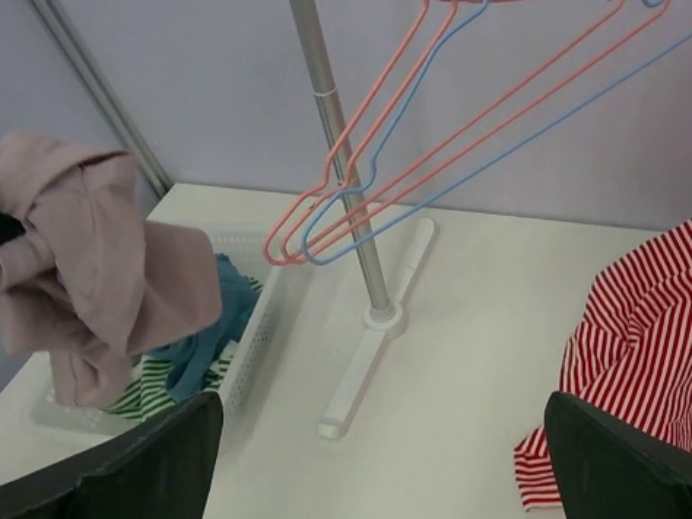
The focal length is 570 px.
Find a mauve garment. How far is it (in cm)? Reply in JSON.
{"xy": [101, 286], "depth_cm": 43.7}
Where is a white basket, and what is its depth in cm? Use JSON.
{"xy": [251, 258], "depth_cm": 83.2}
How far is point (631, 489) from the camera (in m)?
0.10
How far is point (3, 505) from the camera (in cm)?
7.8
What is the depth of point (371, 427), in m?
0.69
